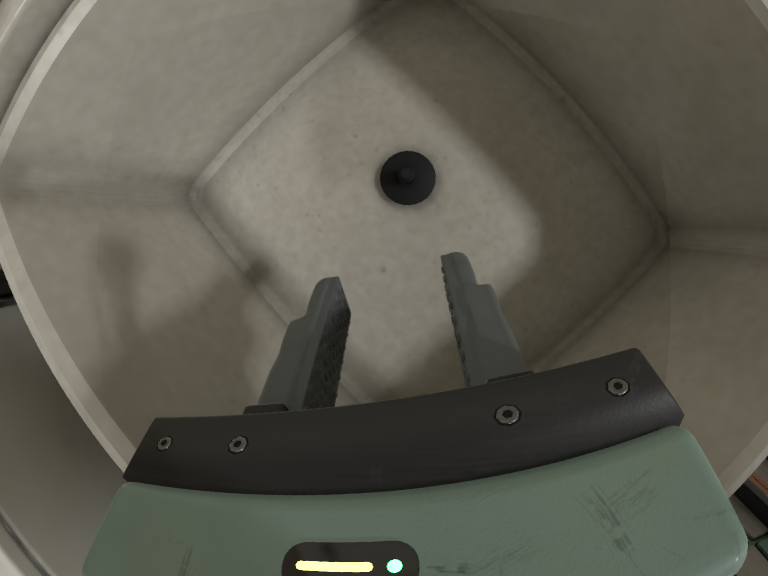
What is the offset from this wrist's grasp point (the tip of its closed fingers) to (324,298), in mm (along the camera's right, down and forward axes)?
(-26, 5, -17)

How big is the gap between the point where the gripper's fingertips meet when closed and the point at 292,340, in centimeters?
5.4

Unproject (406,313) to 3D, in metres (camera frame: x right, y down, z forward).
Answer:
(0.020, 0.023, 0.326)

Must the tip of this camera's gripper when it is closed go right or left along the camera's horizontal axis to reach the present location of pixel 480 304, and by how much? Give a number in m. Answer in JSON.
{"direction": "right", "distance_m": 0.025}

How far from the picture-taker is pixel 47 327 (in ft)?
0.44

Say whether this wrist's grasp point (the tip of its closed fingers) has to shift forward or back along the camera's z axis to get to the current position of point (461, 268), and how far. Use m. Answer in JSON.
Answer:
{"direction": "back", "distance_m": 0.023}

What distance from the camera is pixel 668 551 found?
27mm

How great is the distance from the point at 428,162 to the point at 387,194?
4.5 centimetres

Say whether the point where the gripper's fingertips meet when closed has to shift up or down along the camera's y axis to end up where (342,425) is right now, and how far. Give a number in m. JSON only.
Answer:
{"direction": "down", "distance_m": 0.026}

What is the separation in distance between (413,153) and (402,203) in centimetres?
4.5

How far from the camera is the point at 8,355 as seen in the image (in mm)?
189

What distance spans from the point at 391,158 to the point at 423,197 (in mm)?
44

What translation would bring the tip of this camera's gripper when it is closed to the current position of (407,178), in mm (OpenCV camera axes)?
(14, -85, 127)

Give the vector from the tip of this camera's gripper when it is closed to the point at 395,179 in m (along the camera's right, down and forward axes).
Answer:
(0.006, -0.091, 0.148)

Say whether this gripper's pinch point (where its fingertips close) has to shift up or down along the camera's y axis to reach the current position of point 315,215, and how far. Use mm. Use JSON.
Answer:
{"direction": "up", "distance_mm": 65}

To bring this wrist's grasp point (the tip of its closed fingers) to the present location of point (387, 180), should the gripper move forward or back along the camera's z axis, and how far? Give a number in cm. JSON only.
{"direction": "forward", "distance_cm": 14.9}

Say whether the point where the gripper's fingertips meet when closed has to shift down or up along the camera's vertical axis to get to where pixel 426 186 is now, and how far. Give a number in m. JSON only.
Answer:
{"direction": "up", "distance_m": 0.085}

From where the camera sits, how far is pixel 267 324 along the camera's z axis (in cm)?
30.7

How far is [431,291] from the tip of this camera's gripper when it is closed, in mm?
172

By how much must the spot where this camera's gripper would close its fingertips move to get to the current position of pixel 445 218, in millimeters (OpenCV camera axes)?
(49, -59, 158)
